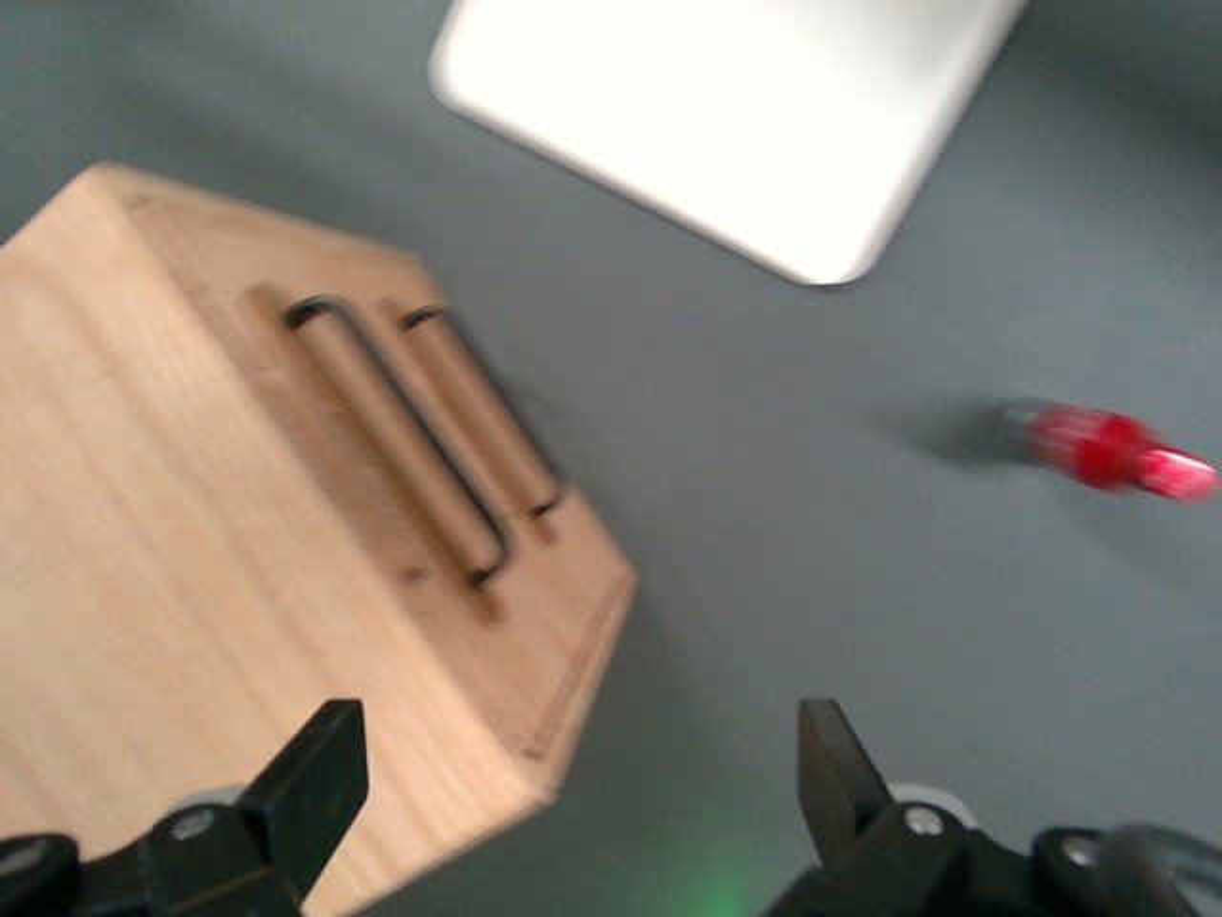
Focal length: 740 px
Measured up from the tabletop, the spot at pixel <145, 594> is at 0.344 m.
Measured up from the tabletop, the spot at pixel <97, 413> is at 0.343 m.
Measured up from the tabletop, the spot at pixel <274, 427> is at 0.341 m.
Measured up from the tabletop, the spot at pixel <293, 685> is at 0.344 m.
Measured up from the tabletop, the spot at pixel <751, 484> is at 0.000 m.
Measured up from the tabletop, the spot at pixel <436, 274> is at 0.000 m.
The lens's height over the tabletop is 0.604 m.
